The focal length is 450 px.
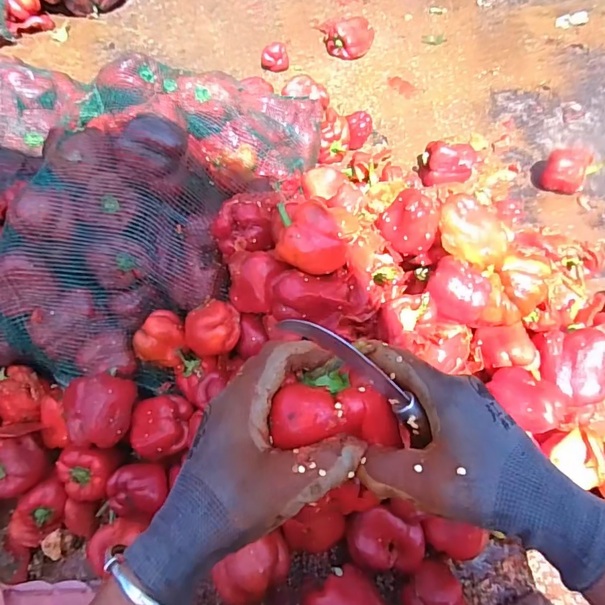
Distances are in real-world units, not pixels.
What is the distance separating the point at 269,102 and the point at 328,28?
53.0 centimetres

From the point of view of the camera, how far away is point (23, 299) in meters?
0.665

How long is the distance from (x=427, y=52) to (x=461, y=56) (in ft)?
0.307

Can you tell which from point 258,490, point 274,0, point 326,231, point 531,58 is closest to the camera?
point 258,490

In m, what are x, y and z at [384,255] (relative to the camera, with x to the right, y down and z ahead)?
(0.111, -0.063, 0.615)

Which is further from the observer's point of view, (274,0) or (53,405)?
(274,0)

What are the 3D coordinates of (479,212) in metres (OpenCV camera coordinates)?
(0.251, -0.128, 0.641)

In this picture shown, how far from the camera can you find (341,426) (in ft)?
0.896

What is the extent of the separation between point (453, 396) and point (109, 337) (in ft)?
1.955

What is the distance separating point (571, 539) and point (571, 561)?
11mm

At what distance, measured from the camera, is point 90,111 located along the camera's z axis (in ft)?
2.631

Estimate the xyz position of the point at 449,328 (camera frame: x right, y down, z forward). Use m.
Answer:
(0.190, 0.033, 0.587)

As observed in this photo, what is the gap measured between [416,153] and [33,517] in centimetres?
101.9

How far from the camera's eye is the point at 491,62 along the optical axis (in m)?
1.259

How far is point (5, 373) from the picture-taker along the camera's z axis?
75.4 centimetres

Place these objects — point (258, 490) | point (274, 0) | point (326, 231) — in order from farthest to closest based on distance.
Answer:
1. point (274, 0)
2. point (326, 231)
3. point (258, 490)

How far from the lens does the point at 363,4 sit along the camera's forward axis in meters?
1.445

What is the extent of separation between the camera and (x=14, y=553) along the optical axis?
677mm

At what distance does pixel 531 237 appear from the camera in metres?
0.844

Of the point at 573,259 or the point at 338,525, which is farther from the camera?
the point at 573,259

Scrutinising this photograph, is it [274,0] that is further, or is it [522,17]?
[274,0]

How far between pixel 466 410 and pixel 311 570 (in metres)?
0.509

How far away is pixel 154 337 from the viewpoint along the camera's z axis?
2.269 feet
